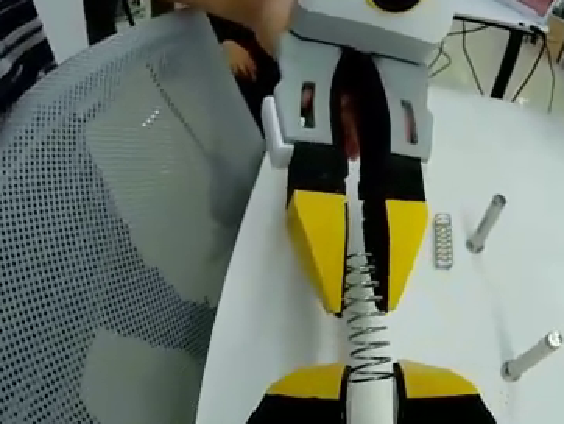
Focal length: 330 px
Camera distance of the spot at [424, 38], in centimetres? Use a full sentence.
The camera sees the spot at [424, 38] at a depth of 13.3 centimetres.
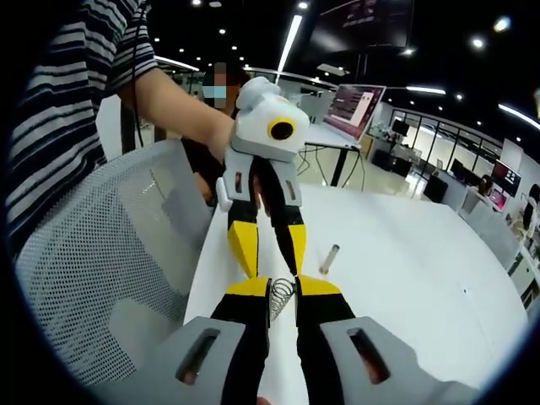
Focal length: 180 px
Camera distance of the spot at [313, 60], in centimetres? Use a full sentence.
The camera sees the spot at [313, 60] at a depth of 364.6 centimetres.
